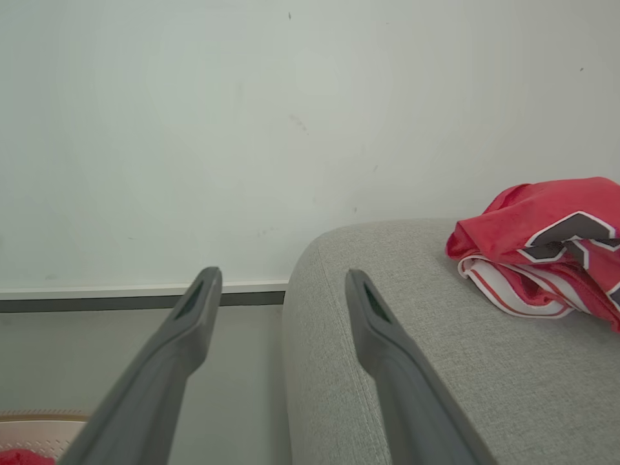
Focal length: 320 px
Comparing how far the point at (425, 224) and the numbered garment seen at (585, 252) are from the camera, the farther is the point at (425, 224).
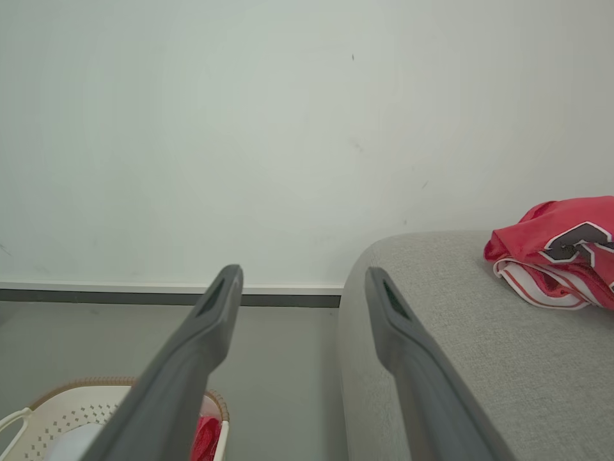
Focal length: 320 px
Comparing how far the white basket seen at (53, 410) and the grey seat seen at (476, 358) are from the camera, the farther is the white basket.
